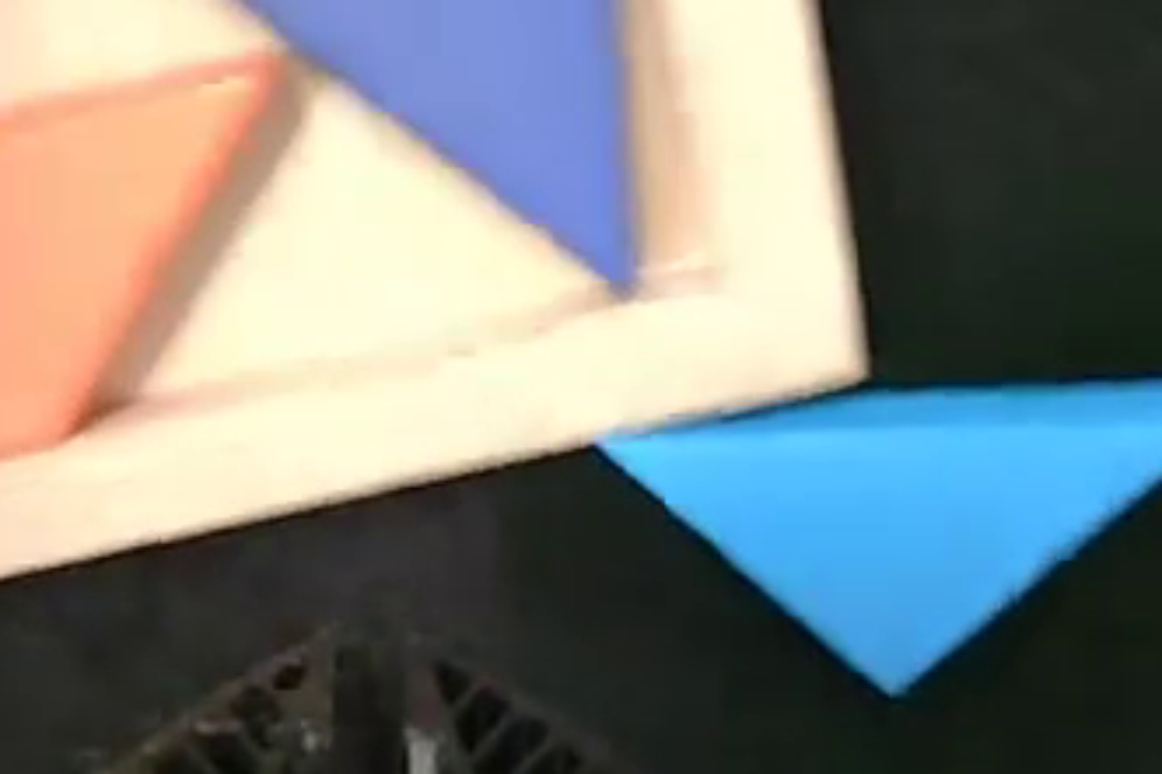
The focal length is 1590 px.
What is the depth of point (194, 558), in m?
0.140
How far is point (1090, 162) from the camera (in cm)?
12.4
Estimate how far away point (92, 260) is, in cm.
12.3
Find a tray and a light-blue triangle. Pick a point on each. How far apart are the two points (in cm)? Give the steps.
Tray: pixel (726, 15), depth: about 11.6 cm
Light-blue triangle: pixel (918, 499), depth: about 12.8 cm
Offset across the image: about 3.9 cm
Depth offset = 12.8 - 11.6 = 1.2 cm
Distance = sqrt(offset across the image^2 + depth offset^2) = sqrt(3.9^2 + 1.2^2) = 4.1 cm
